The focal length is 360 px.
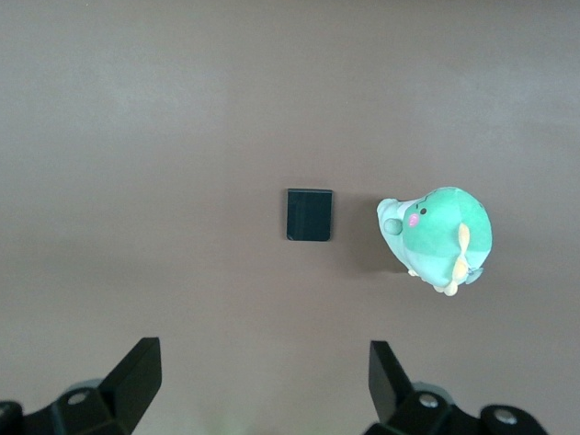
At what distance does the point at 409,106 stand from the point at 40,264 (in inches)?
26.48

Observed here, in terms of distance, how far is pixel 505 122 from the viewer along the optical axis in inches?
21.72

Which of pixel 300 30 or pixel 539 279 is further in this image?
pixel 539 279

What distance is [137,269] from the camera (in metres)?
0.613

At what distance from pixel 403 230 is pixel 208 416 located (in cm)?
51.0

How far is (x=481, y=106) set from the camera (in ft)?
1.799

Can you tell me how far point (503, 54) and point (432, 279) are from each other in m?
0.368

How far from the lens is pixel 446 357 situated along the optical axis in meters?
0.631

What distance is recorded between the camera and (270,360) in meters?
0.640

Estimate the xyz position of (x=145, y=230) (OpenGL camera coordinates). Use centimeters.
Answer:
(-24.3, -2.2, -59.9)

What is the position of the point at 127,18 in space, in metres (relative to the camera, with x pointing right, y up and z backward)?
(-0.247, 0.301, -0.537)

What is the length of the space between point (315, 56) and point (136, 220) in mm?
392

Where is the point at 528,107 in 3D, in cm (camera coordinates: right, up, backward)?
(37.1, 17.2, -54.6)

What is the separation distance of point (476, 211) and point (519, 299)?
30.6 centimetres

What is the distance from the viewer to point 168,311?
62.7 cm

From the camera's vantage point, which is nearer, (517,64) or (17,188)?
(517,64)

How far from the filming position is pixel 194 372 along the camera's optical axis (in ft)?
2.127

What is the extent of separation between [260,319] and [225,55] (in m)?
0.438

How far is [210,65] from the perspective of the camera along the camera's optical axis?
0.547 metres

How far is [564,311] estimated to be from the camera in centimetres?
60.8
